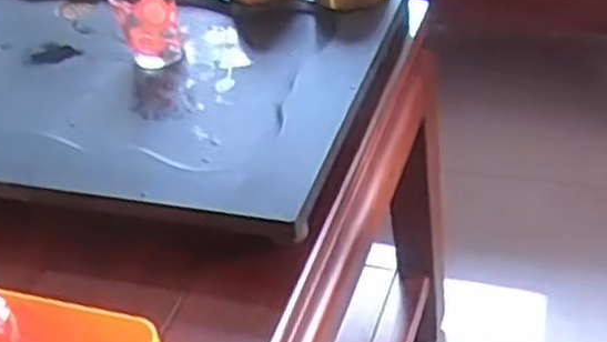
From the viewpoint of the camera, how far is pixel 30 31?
886 millimetres

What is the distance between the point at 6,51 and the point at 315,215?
0.39 m

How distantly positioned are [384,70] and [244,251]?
0.23 metres

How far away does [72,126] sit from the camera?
737 mm

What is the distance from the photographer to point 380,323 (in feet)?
3.56

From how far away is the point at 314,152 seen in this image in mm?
665

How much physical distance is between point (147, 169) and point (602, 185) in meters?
0.93

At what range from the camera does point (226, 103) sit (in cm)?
73.4

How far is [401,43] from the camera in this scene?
84.4 cm

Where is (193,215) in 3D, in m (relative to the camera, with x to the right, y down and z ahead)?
(-0.080, 0.033, 0.631)

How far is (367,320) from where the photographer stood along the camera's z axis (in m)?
1.07

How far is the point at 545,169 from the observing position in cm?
139.6

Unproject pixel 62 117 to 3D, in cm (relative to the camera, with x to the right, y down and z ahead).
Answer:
(-20.6, -4.6, 74.9)

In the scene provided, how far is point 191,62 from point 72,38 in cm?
14.7

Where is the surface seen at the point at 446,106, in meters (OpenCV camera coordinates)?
(0.259, -0.117, 1.524)

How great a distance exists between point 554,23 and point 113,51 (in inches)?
32.54

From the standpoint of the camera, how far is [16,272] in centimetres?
76.3

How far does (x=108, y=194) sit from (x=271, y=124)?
0.460 feet
